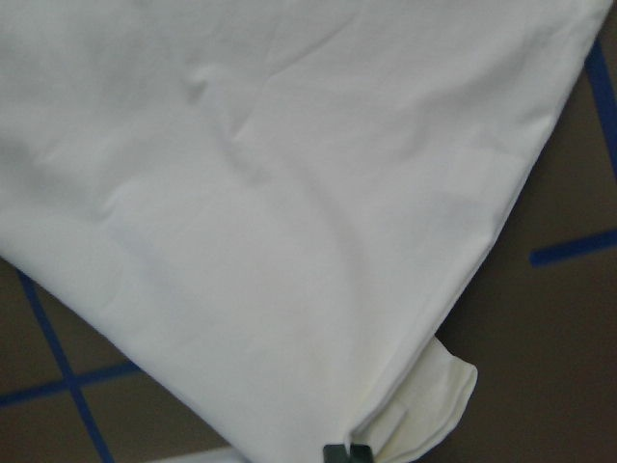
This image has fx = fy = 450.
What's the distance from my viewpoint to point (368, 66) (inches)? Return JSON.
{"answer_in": 9.9}

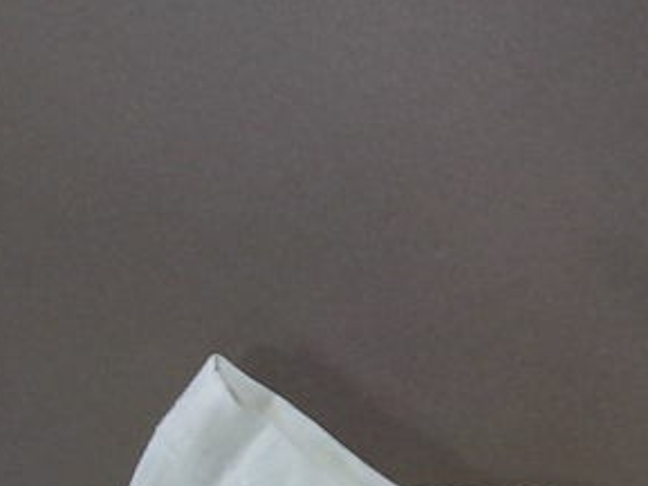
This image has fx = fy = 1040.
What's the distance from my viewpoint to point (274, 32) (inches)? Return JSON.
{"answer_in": 8.9}

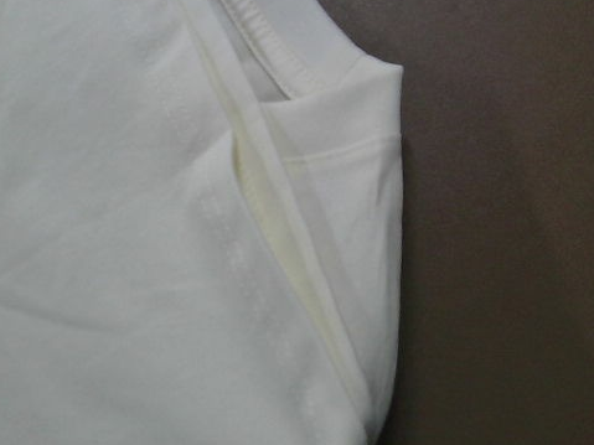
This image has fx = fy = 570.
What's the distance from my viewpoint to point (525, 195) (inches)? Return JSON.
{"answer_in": 7.3}

